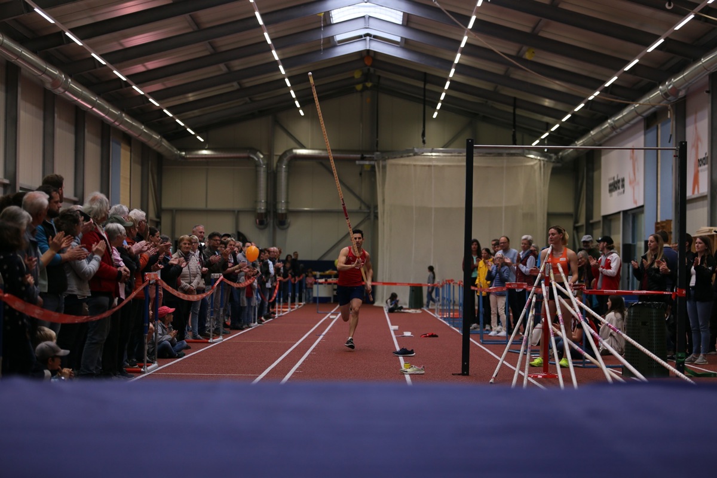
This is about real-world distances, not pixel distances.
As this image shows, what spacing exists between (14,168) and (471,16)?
1117 centimetres

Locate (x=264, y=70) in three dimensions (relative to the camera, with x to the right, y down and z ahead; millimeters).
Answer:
(-2864, -5119, 23391)

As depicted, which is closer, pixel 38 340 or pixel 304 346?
pixel 38 340

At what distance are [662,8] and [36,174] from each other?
14538 mm

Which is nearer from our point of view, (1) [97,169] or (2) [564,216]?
(1) [97,169]

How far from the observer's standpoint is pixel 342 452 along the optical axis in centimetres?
149

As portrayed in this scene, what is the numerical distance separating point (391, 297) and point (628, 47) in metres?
10.6

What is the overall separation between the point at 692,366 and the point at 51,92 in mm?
16143

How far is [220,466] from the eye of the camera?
147 cm

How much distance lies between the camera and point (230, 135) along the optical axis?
30.1m

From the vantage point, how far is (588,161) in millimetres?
27438

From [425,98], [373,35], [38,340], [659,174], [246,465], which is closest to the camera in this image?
[246,465]

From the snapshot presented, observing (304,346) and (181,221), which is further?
(181,221)

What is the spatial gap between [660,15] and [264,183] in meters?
17.0

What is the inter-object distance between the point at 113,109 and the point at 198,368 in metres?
14.6

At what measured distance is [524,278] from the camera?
13.1 meters

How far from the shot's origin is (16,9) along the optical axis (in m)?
14.8

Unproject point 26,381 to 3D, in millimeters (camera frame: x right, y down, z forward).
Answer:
(-702, 301, 1625)

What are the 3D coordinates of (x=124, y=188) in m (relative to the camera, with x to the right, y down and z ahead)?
(-7.71, -1.66, 25.34)

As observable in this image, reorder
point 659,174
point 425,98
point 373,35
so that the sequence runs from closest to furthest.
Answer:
1. point 659,174
2. point 373,35
3. point 425,98

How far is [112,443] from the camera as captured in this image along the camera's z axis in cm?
150

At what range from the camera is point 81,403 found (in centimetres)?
158

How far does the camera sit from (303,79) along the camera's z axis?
26594 mm
